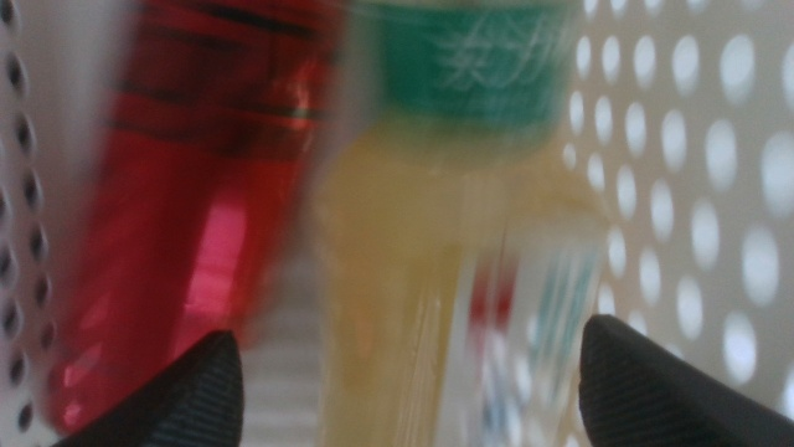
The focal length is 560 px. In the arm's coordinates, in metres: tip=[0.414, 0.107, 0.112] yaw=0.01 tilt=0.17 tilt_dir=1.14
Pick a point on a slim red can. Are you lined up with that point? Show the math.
Slim red can: at (187, 186)
Spot straight below the gripper: (392, 247)
Error right in the picture ≈ -0.069 m
Error up in the picture ≈ 0.029 m
Picture right, in the arm's axes = (cos(yaw), sin(yaw)) = (cos(0.01), sin(0.01)) = (1.000, 0.010)
Picture up, in the arm's axes = (-sin(yaw), cos(yaw)) = (-0.010, 1.000)
Move = error right * picture right + error up * picture up = -0.069 * (1.000, 0.010) + 0.029 * (-0.010, 1.000) = (-0.069, 0.028) m
New position = tip + move = (0.414, 0.107) + (-0.069, 0.028) = (0.345, 0.135) m
Length of the move = sqrt((-0.069)^2 + 0.028^2) = 0.074 m
Lined up (within 0.02 m)? 0.074 >= 0.02, so no
